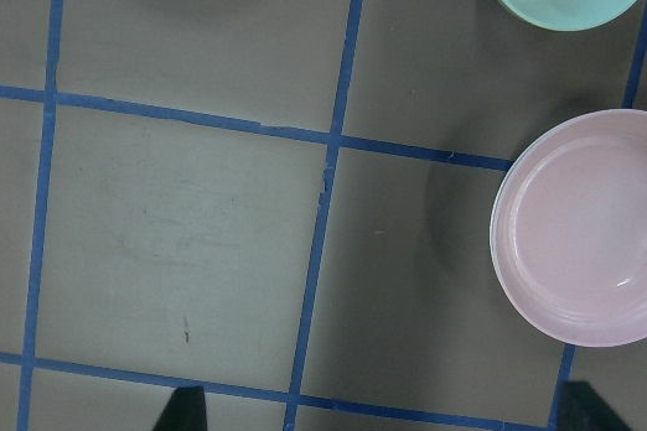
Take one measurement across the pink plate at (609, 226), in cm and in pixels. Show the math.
True size ≈ 20.2 cm
Edges: (607, 110), (607, 344)
Size in the image = 344 − 110 = 234 px
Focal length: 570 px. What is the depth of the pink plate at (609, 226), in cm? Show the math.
Depth = focal length × true size / size in the image = 570 × 20.2 / 234 = 49.2 cm
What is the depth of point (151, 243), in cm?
50.3
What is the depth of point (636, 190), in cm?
49.4
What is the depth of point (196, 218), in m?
0.500
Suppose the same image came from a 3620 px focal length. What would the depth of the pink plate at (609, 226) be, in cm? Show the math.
Depth = focal length × true size / size in the image = 3620 × 20.2 / 234 = 312.5 cm
